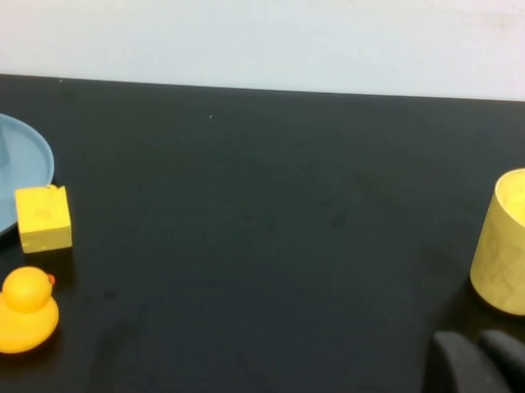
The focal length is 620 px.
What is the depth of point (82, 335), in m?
0.333
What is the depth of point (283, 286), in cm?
37.2
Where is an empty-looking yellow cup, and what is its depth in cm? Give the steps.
Pixel: (519, 241)
Edges: (512, 170), (512, 314)
Span in pixels = 314 − 170 = 144 px
Physical span ≈ 8.5 cm
Depth = focal length × physical span / span in pixels = 620 × 8.5 / 144 = 36.6 cm
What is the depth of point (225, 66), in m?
0.518
